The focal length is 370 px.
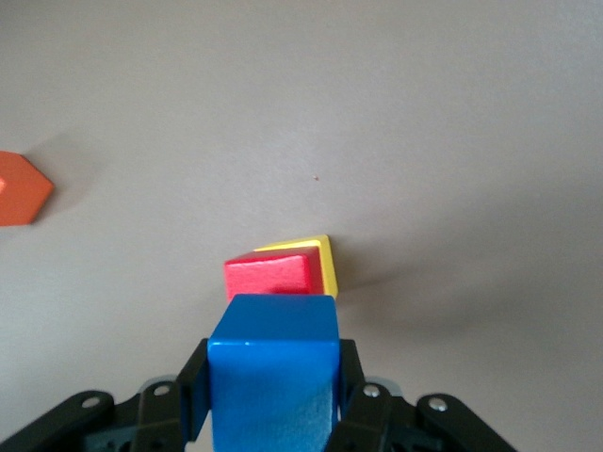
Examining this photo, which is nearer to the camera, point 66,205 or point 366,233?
point 366,233

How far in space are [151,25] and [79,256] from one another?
21.9 cm

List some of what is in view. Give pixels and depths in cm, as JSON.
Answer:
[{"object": "blue block", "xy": [273, 363], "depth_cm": 14.1}]

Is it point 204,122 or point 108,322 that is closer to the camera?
point 204,122

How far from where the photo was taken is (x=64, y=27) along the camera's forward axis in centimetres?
32.8

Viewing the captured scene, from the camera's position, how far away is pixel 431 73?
0.275m

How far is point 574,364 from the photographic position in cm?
27.0

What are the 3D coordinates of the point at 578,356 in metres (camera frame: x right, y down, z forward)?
(0.204, 0.096, 0.269)

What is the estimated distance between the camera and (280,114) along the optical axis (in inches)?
11.72

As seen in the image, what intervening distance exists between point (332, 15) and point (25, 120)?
0.298 metres

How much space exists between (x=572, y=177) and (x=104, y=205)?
38.5cm

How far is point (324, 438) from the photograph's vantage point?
14.3 cm

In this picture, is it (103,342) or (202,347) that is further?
(103,342)

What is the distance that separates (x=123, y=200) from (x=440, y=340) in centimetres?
29.6

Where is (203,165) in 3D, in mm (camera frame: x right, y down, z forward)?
(-86, -53, 312)

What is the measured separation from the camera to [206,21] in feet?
0.997

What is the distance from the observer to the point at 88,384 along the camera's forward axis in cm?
34.7

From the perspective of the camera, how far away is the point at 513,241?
0.892ft
